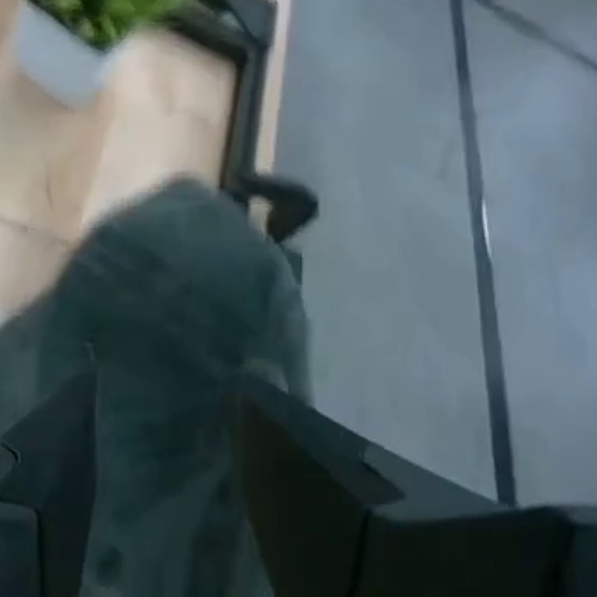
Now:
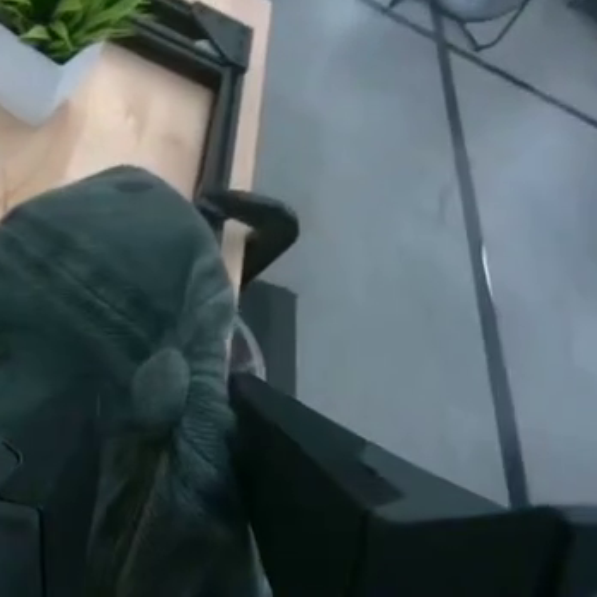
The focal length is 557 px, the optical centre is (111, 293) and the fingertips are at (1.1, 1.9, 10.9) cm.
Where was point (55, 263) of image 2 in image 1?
[148, 277]
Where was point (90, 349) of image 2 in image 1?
[176, 350]
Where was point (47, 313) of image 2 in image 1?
[143, 319]
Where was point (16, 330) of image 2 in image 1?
[110, 330]
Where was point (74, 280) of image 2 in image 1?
[166, 293]
